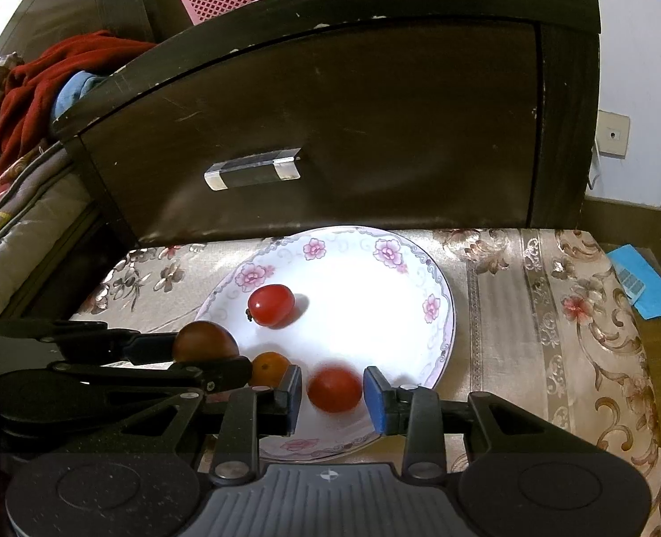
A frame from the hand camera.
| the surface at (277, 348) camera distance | 22.5 cm |
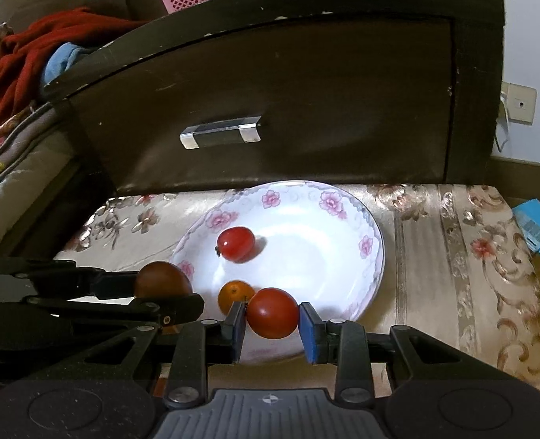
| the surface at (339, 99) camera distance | 23.8 cm |
